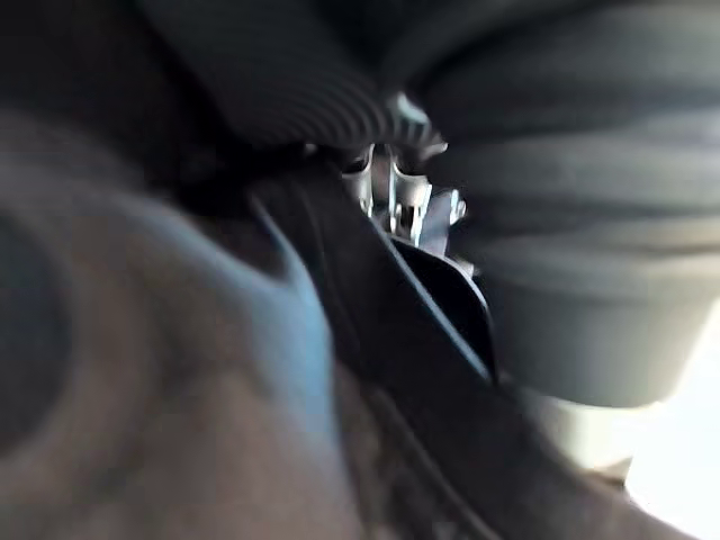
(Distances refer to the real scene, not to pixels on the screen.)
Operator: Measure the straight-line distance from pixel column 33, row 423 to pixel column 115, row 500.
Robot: 2.1 cm
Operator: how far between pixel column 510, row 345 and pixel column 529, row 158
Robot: 4.8 cm
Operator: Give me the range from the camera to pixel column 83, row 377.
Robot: 7.0 cm
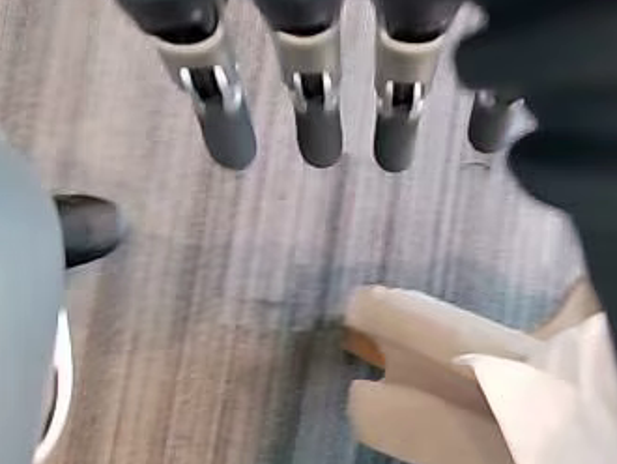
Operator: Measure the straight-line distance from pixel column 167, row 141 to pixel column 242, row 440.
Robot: 31.1 cm
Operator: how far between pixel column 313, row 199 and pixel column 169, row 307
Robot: 17.9 cm
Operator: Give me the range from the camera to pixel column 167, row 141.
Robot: 55.6 cm
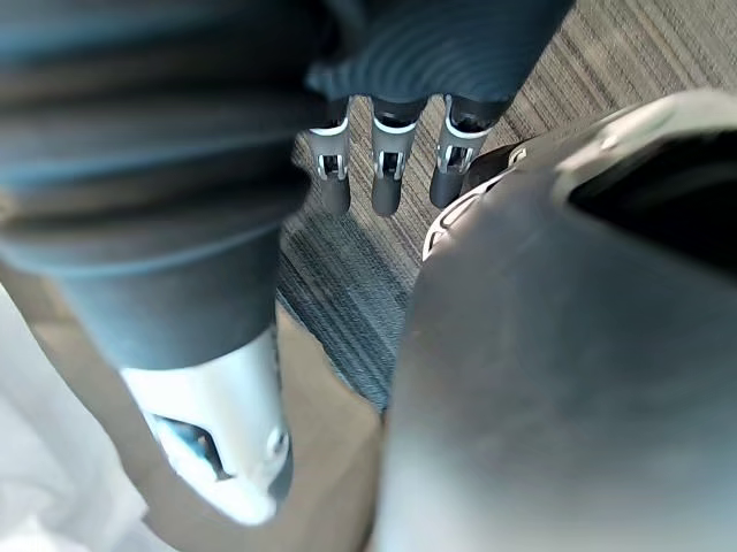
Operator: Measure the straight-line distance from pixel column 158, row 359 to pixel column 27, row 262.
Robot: 3.0 cm
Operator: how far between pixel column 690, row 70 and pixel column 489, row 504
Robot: 62.9 cm
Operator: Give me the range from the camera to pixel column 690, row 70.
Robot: 44.2 cm
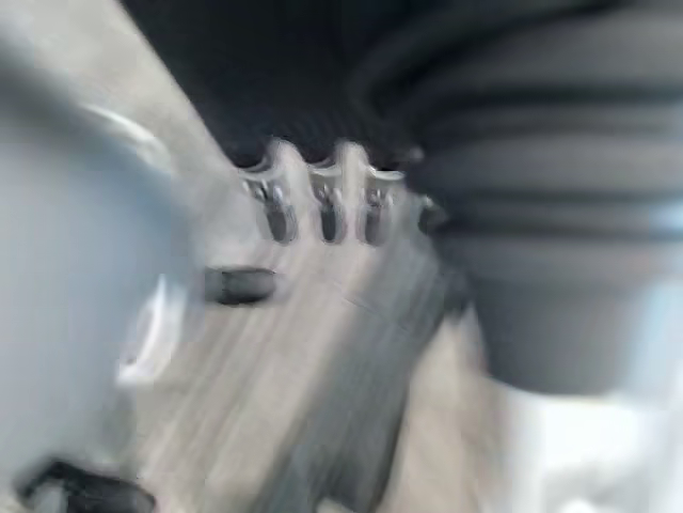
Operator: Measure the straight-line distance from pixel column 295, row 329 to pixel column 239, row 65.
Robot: 54.6 cm
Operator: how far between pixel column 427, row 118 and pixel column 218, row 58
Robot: 4.6 cm
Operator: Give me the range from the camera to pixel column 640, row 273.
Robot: 6.8 cm
